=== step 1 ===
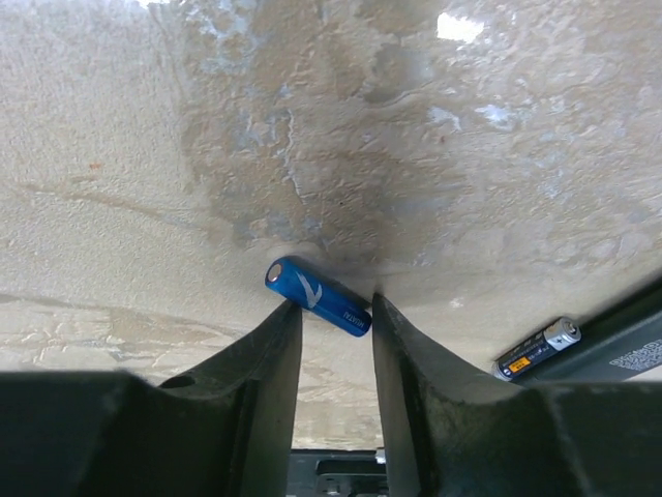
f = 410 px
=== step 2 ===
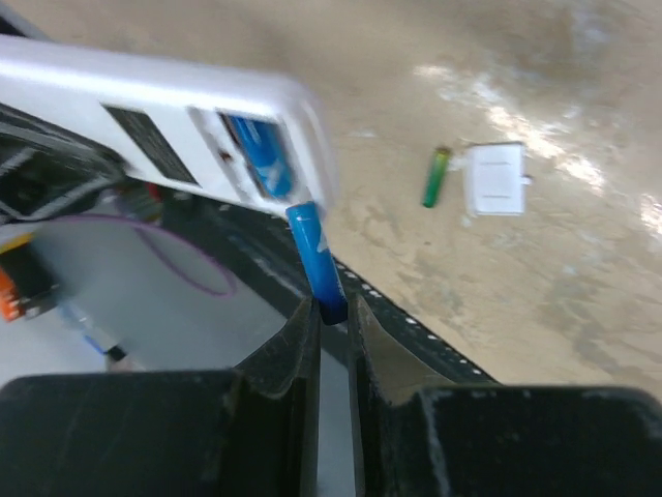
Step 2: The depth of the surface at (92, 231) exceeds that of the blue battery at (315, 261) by 45.5 cm.
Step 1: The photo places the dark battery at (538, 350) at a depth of 16.4 cm.
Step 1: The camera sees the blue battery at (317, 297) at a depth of 13.4 cm.
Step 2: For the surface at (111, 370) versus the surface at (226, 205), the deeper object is the surface at (111, 370).
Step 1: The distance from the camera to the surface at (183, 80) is 8.5 cm.
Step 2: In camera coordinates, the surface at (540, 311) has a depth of 30.2 cm.
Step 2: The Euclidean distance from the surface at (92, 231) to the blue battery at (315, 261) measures 57.7 cm.
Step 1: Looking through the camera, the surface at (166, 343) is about 17.0 cm away.
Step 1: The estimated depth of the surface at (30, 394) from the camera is 3.3 cm.
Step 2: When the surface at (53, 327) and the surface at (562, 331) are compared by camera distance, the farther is the surface at (53, 327).
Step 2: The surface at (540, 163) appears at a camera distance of 25.4 cm.
